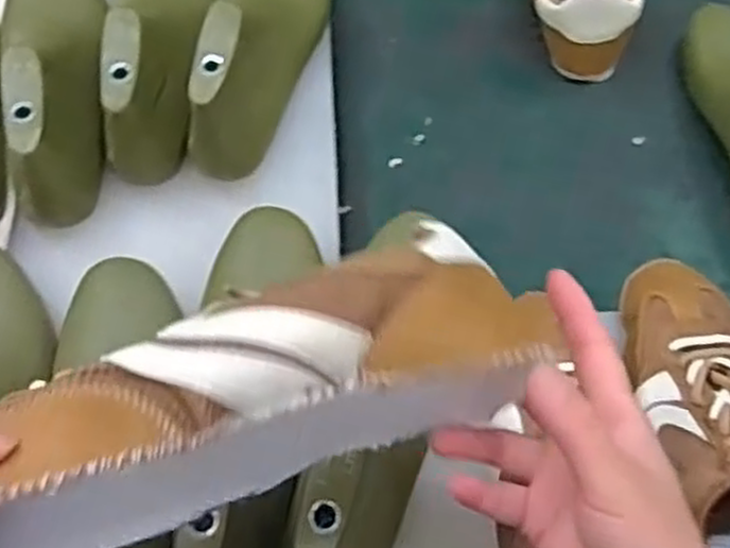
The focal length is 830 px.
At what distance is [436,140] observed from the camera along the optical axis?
67.7 centimetres

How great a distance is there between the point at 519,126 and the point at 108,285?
35.5 centimetres

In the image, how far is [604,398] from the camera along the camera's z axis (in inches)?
13.11

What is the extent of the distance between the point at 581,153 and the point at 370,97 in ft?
0.596

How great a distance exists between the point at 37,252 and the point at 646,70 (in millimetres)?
512

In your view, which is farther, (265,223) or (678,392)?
(265,223)

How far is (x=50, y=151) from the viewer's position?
1.781ft

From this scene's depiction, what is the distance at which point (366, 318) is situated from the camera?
0.292m

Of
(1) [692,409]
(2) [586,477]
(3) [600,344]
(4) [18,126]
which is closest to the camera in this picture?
(2) [586,477]

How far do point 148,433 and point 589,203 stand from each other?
45.8 centimetres

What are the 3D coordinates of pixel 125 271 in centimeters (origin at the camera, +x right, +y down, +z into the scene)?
(-15.2, -0.2, 53.3)

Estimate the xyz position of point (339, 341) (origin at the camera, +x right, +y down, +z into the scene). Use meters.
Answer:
(-0.009, 0.023, 0.289)

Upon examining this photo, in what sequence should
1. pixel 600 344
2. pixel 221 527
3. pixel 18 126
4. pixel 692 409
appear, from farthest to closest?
1. pixel 18 126
2. pixel 692 409
3. pixel 221 527
4. pixel 600 344

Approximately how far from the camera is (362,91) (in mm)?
695

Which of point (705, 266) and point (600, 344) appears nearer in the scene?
point (600, 344)

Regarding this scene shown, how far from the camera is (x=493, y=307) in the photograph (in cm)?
30.8

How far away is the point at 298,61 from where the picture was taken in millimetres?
632

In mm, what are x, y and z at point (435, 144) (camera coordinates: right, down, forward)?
(58, -106, 675)

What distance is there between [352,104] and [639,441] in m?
0.437

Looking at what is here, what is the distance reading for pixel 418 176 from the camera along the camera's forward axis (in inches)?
25.92

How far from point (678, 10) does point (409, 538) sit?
0.540 m

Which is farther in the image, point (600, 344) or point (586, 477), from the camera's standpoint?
point (600, 344)

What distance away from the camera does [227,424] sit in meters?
0.279
